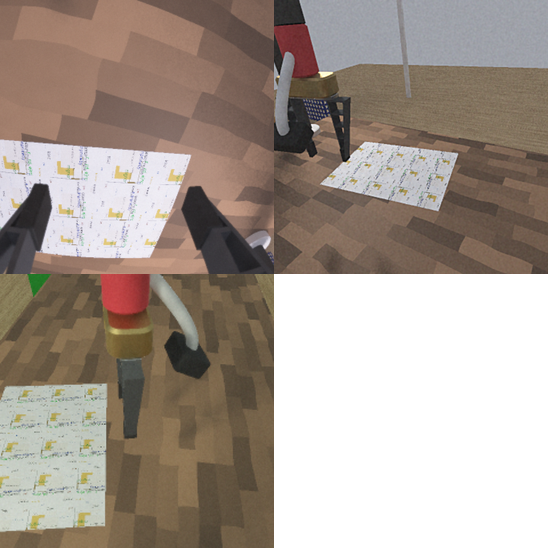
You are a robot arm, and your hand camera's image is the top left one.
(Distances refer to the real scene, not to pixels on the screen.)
Say how far the spot at [65, 143] is from the spot at [51, 99].

1.9 inches

I want to know how far the spot at [53, 42] is from the spot at [31, 0].

1.9 inches

By how much does the camera's distance to the spot at [213, 147] exceed its distance to the spot at [64, 53]?

2.8 inches

What is the depth value of the spot at [31, 0]?

5.5 inches

Which sits closer to the camera, the spot at [53, 42] or the spot at [65, 143], in this frame?

the spot at [53, 42]

